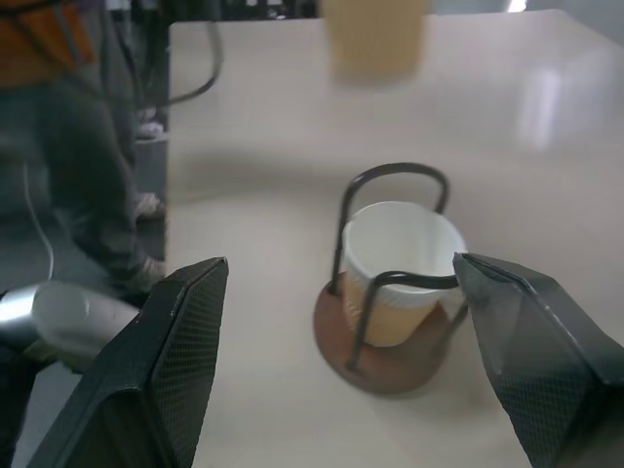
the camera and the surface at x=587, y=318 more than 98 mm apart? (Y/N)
N
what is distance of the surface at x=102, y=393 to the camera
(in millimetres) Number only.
56
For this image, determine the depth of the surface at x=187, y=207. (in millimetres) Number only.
379
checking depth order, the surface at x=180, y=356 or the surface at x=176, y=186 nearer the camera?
surface at x=180, y=356
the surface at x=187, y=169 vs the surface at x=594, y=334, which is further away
surface at x=187, y=169
